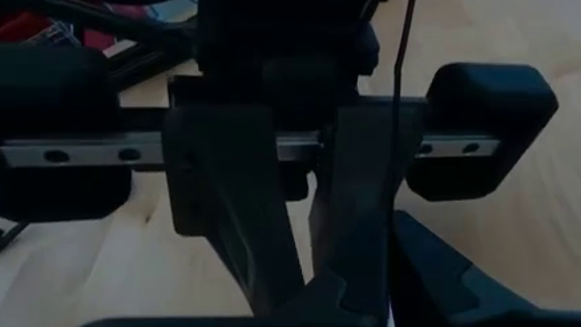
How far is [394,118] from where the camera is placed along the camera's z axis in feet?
0.45

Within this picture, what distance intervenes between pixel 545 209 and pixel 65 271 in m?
0.32

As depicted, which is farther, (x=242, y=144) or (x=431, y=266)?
(x=242, y=144)

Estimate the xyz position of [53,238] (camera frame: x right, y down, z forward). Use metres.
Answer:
(-0.192, 0.061, 0.373)

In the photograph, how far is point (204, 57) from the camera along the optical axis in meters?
0.15

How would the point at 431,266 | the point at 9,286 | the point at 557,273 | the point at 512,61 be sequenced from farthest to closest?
the point at 9,286
the point at 512,61
the point at 557,273
the point at 431,266

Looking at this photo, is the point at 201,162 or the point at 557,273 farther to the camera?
the point at 557,273

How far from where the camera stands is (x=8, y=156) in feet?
0.44

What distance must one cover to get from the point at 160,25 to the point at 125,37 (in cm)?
4.1

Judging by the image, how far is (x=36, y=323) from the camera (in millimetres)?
306

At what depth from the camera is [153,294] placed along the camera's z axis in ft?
0.89

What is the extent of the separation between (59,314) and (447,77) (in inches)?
11.31

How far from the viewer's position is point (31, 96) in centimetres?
12.2

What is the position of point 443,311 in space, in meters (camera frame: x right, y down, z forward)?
(0.021, 0.021, 0.059)

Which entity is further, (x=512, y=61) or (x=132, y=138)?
(x=512, y=61)

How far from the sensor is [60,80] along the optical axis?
124 mm

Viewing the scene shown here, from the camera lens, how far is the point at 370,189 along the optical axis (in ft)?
0.42

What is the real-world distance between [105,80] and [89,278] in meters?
0.22

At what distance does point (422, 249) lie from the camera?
7.9 centimetres

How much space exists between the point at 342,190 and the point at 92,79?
7.8 centimetres

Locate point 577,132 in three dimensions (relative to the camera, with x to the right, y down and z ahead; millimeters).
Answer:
(144, -16, 201)

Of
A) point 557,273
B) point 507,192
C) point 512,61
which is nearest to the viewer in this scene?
point 557,273

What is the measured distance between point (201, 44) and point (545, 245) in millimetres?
161
